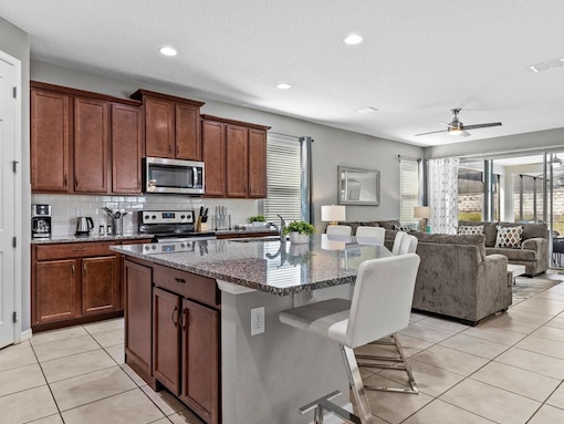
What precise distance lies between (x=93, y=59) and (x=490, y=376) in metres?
4.52

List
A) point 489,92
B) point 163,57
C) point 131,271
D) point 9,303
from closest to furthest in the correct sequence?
1. point 131,271
2. point 9,303
3. point 163,57
4. point 489,92

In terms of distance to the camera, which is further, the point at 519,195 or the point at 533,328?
the point at 519,195

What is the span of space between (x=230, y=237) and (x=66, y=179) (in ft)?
6.57

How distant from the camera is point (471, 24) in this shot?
10.5 ft

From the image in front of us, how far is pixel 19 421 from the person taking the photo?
2128 mm

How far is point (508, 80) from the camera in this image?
14.8ft

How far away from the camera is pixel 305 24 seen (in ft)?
10.6

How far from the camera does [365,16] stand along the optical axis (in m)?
3.06

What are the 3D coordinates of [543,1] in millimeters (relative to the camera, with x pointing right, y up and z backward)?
(1916, 1541, -2806)

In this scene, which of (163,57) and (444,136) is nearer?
(163,57)

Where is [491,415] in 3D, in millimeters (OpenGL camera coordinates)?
(1170, -1134, -2176)

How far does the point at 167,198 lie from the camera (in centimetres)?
496

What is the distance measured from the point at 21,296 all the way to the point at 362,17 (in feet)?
12.2

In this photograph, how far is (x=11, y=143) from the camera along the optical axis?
10.7 feet

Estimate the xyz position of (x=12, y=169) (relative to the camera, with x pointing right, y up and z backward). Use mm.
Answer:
(-2273, 357, -3269)

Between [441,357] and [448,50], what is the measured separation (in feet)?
9.18

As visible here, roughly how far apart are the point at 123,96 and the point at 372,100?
327 centimetres

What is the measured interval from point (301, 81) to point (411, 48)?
4.60 ft

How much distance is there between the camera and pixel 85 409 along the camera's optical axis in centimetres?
226

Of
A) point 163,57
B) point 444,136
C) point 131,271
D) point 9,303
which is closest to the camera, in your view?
point 131,271

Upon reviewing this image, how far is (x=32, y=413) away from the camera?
7.24ft

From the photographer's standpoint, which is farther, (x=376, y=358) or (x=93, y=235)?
(x=93, y=235)
